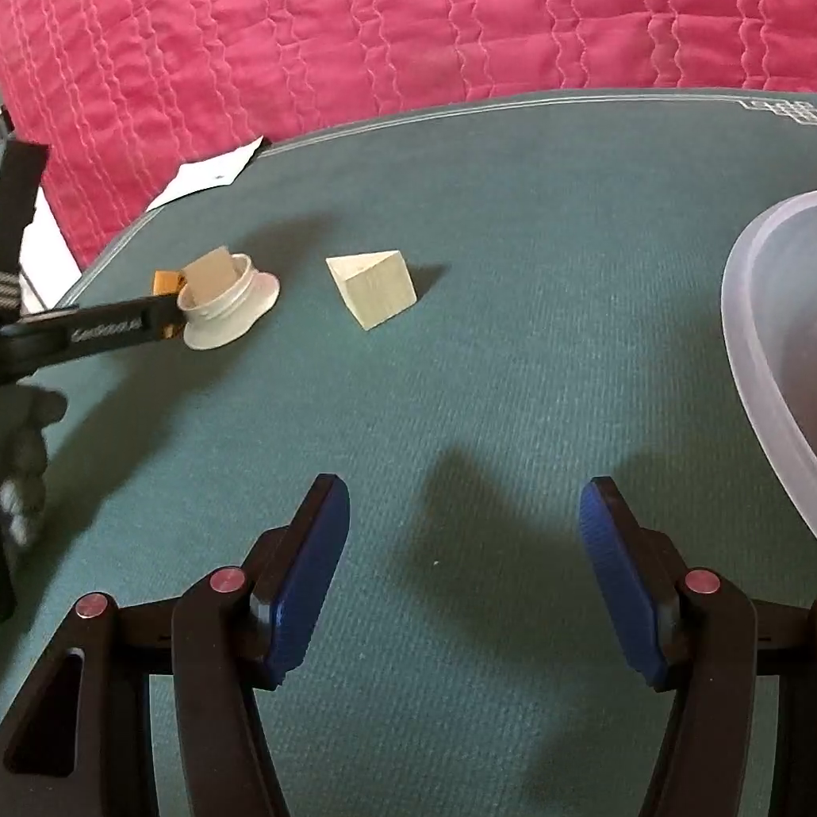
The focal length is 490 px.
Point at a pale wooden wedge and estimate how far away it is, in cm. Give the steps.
Position in the image: (373, 288)
Opposite edges: (341, 297), (406, 267)
Apparent size = √((406 - 341)² + (297 - 267)²) = 72 px
Actual size ≈ 3.2 cm
Distance from the camera = focal length · actual size / apparent size = 490 · 3.2 / 72 = 21.8 cm
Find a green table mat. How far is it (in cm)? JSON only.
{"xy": [539, 312], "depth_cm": 20.6}
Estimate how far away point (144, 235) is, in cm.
43.1
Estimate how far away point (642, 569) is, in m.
0.076
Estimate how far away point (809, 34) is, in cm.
32.8
